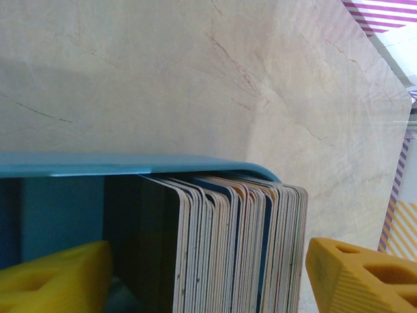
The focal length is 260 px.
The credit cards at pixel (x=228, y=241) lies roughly 1 in from the fingertips.
